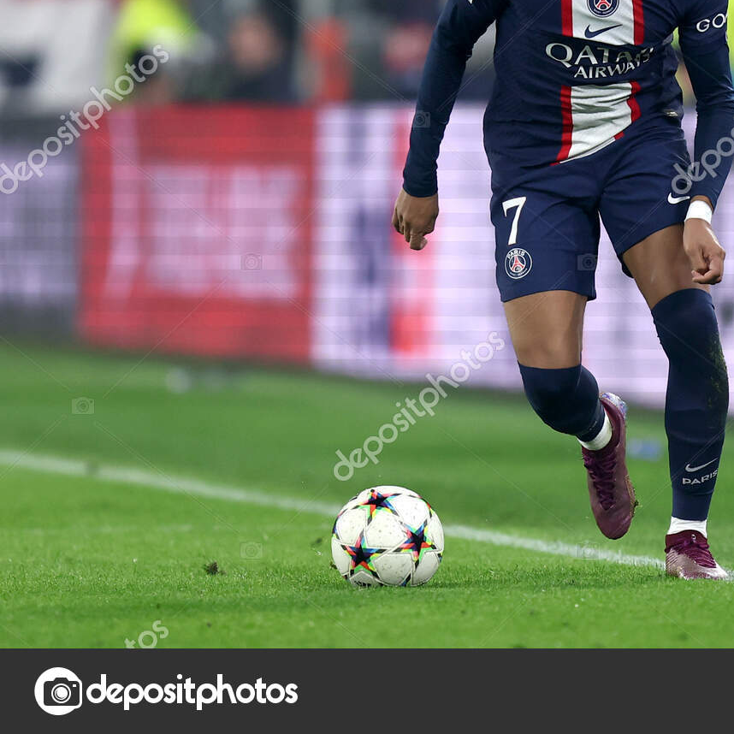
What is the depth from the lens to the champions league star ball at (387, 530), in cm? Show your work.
Edges: (330, 538), (444, 538)
Real span parallel to the image plane ≈ 32.7 cm
Span in the image = 444 − 330 = 114 px
Focal length ≈ 2240 px
Distance from the camera = focal length × real span / span in the image = 2240 × 32.7 / 114 = 642.5 cm
